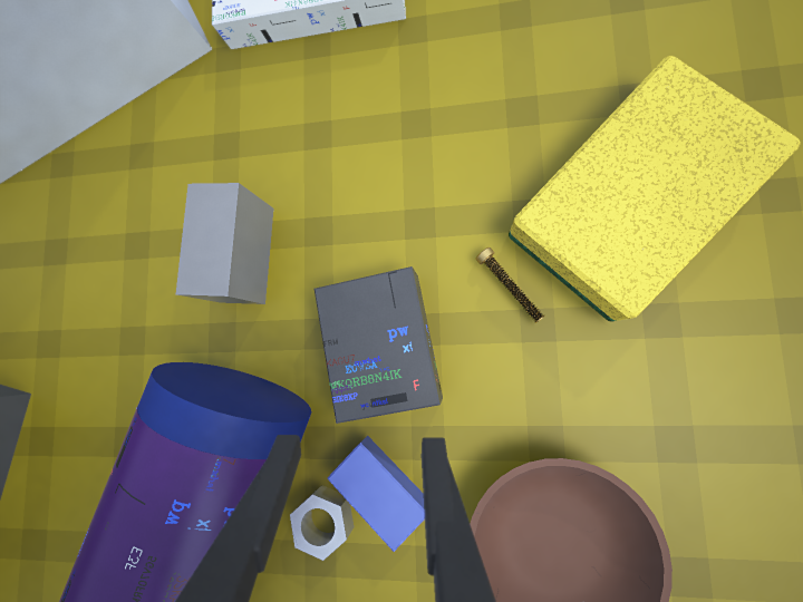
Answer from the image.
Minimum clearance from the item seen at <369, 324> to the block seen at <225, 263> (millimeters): 38
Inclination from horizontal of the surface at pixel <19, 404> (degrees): 90
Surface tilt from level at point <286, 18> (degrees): 90
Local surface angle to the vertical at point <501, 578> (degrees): 45
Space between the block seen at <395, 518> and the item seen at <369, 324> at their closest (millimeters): 12
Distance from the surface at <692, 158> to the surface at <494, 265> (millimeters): 93
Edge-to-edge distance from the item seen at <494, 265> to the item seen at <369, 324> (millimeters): 30
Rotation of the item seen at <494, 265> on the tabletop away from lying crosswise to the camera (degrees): 52
